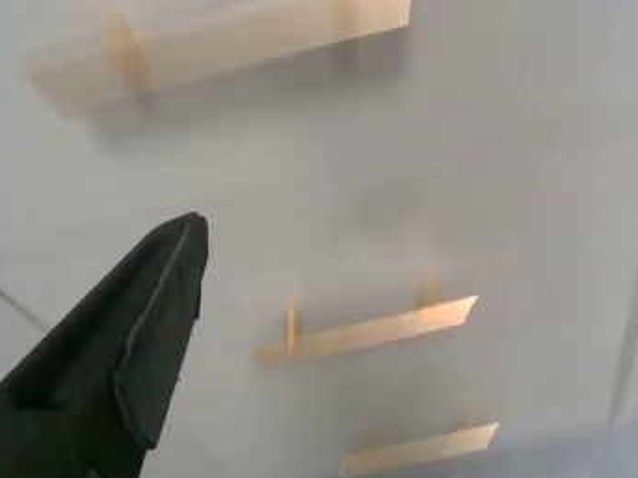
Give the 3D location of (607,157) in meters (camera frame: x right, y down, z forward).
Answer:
(0.180, -0.051, 0.360)

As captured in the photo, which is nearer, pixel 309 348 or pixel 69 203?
pixel 69 203

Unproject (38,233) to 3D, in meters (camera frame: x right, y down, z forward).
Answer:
(-0.159, -0.003, 0.371)

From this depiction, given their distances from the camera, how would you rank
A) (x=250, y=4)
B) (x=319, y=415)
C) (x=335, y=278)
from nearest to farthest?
(x=250, y=4), (x=335, y=278), (x=319, y=415)

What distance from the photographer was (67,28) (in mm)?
276

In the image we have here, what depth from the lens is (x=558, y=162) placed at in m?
0.361

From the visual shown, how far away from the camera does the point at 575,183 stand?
374mm

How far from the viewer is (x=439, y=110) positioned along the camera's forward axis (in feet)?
1.070

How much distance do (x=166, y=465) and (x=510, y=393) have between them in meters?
0.371

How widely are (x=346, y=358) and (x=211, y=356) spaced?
0.110 metres

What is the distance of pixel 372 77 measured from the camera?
307mm

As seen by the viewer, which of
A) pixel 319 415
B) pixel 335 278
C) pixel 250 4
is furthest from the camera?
pixel 319 415

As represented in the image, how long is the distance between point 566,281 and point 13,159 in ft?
1.231

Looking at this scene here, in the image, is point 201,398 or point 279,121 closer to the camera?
point 279,121

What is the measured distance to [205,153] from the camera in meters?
0.334

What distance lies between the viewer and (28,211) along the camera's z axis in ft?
1.169

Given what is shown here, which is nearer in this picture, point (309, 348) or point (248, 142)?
point (248, 142)

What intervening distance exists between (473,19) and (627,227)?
0.217m

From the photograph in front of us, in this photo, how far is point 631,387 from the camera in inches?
24.40

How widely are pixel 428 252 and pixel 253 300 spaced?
0.128 m

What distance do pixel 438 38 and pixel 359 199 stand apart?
113mm

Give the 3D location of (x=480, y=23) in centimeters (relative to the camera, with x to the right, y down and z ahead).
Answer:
(7.9, -10.5, 28.8)

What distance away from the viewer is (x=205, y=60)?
0.958ft
